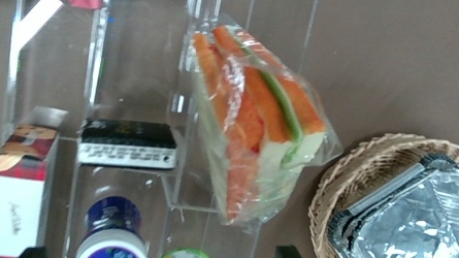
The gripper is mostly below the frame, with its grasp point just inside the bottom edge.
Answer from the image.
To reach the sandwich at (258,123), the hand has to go right.
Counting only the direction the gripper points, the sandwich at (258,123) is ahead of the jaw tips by 57 mm.
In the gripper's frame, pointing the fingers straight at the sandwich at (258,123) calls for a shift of 45 mm right and 42 mm up.
